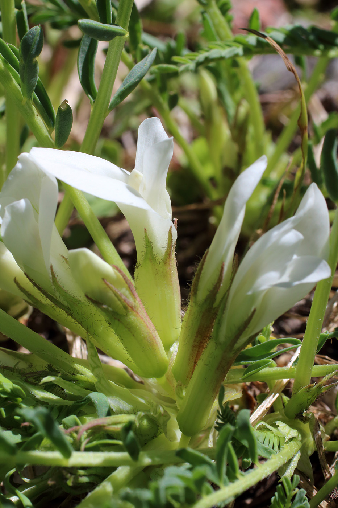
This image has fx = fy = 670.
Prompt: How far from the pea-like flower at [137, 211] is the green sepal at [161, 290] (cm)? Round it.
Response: It comes to 1 centimeter.

